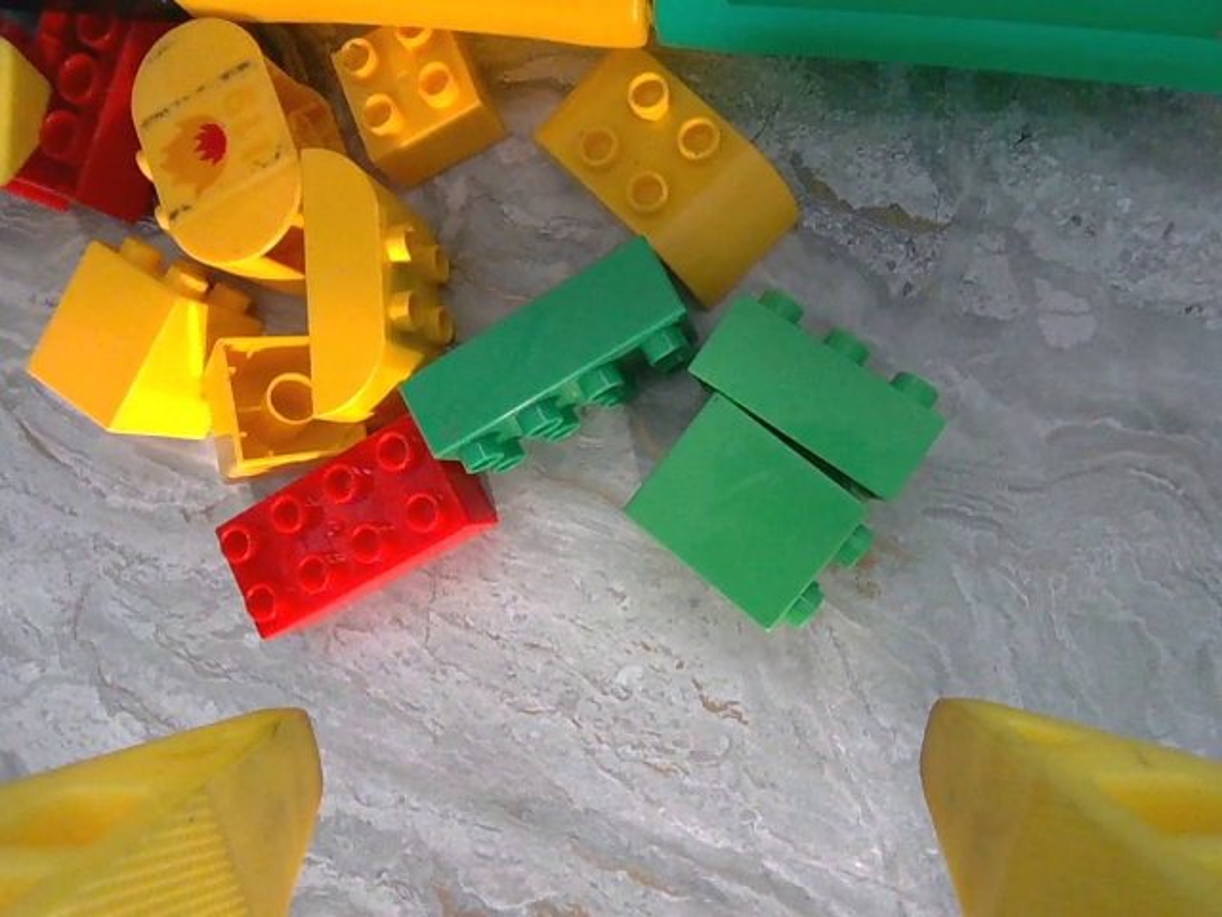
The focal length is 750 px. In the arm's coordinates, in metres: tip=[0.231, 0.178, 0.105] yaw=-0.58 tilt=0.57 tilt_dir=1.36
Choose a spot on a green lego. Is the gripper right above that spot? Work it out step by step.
Green lego: at (569, 352)
Spot straight below the gripper: (706, 635)
Offset right in the picture ≈ -0.023 m
Offset up in the picture ≈ 0.064 m
Picture right, in the arm's axes = (cos(yaw), sin(yaw)) = (cos(-0.58), sin(-0.58)) = (0.836, -0.548)
Picture up, in the arm's axes = (-sin(yaw), cos(yaw)) = (0.548, 0.836)
Move = offset right × picture right + offset up × picture up = -0.023 × (0.836, -0.548) + 0.064 × (0.548, 0.836) = (0.016, 0.066) m
Goal = tip + move = (0.231, 0.178) + (0.016, 0.066) = (0.247, 0.244) m
Length of the move = √(0.016² + 0.066²) = 0.068 m
Lined up (within 0.02 m)? 0.068 ≥ 0.02, so no
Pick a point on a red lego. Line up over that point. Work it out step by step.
Red lego: at (384, 507)
Spot straight below the gripper: (706, 635)
Offset right in the picture ≈ -0.075 m
Offset up in the picture ≈ 0.032 m
Picture right, in the arm's axes = (cos(yaw), sin(yaw)) = (cos(-0.58), sin(-0.58)) = (0.836, -0.548)
Picture up, in the arm's axes = (-sin(yaw), cos(yaw)) = (0.548, 0.836)
Move = offset right × picture right + offset up × picture up = -0.075 × (0.836, -0.548) + 0.032 × (0.548, 0.836) = (-0.045, 0.068) m
Goal = tip + move = (0.231, 0.178) + (-0.045, 0.068) = (0.186, 0.246) m
Length of the move = √((-0.045)² + 0.068²) = 0.082 m
Lined up to begin with (within 0.02 m)? 0.082 ≥ 0.02, so no
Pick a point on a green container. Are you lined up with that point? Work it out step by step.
Green container: at (1135, 42)
Spot straight below the gripper: (706, 635)
Offset right in the picture ≈ 0.087 m
Offset up in the picture ≈ 0.113 m
Picture right, in the arm's axes = (cos(yaw), sin(yaw)) = (cos(-0.58), sin(-0.58)) = (0.836, -0.548)
Picture up, in the arm's axes = (-sin(yaw), cos(yaw)) = (0.548, 0.836)
Move = offset right × picture right + offset up × picture up = 0.087 × (0.836, -0.548) + 0.113 × (0.548, 0.836) = (0.135, 0.047) m
Goal = tip + move = (0.231, 0.178) + (0.135, 0.047) = (0.366, 0.225) m
Length of the move = √(0.135² + 0.047²) = 0.143 m
Lined up (within 0.02 m)? 0.143 ≥ 0.02, so no
